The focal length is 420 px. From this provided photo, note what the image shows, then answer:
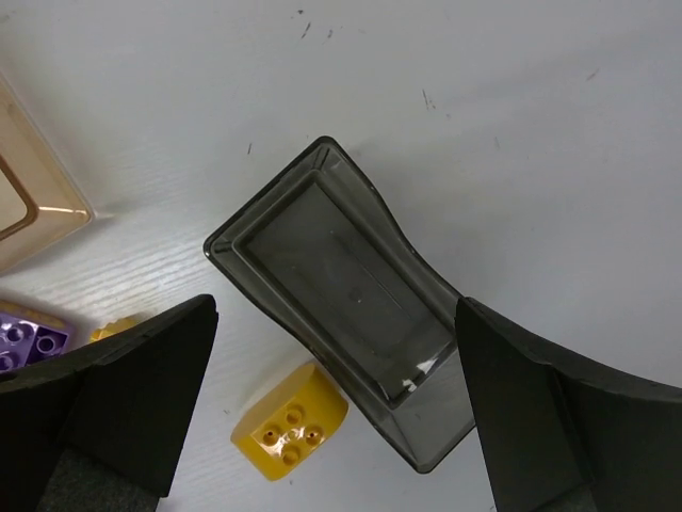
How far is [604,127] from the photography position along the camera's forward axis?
0.290 m

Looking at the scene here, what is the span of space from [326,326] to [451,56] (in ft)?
0.631

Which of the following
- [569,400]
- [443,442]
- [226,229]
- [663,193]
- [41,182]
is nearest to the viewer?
[569,400]

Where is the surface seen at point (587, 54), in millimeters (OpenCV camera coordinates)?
(164, -137, 286)

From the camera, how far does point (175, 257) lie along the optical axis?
248 mm

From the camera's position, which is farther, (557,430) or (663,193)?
(663,193)

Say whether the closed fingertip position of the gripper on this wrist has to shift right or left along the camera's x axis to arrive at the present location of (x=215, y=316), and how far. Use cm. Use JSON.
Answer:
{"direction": "left", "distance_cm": 4.3}

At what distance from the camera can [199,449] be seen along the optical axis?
0.255 metres

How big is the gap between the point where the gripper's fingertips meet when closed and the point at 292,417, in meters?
0.106

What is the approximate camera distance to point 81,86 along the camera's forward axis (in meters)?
0.236

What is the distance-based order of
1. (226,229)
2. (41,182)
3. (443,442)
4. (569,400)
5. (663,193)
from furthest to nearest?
(663,193)
(41,182)
(443,442)
(226,229)
(569,400)

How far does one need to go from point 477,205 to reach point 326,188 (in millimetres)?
101

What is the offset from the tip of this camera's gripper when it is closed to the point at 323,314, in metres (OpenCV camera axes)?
(-0.011, 0.019, 0.114)

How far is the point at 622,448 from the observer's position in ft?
0.191

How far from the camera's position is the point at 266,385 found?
10.23 inches

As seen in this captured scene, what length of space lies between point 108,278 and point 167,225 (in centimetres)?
4.6

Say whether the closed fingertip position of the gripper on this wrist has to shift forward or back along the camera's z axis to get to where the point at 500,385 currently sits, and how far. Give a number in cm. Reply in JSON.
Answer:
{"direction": "back", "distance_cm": 4.5}

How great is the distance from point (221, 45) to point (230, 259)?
13.0 centimetres

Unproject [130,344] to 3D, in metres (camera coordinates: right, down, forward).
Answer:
(-0.052, 0.021, 0.098)

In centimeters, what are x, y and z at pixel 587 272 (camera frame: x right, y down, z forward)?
(16.7, 1.4, 29.2)

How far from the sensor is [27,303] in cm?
23.6

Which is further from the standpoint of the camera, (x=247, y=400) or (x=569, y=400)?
(x=247, y=400)

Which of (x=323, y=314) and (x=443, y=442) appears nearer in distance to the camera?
(x=443, y=442)

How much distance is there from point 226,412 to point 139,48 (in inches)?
8.75

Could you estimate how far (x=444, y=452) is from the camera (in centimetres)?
21.2

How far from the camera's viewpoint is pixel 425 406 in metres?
0.277

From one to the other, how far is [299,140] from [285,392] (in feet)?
0.492
